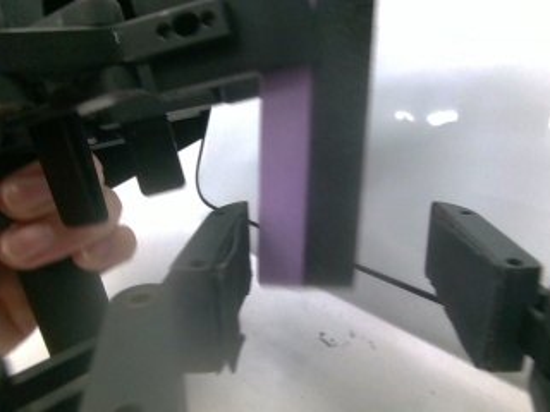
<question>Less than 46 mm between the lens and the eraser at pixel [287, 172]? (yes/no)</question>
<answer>No.</answer>
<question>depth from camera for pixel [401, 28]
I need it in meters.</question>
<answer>Approx. 0.185 m.</answer>
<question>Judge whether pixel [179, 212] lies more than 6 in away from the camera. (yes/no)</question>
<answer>Yes.</answer>
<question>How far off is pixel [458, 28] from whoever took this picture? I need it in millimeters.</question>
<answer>Approx. 162 mm.</answer>
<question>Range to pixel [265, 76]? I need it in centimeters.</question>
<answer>Approx. 7.3 cm.</answer>
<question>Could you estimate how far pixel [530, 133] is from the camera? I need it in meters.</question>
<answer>Approx. 0.137 m.</answer>
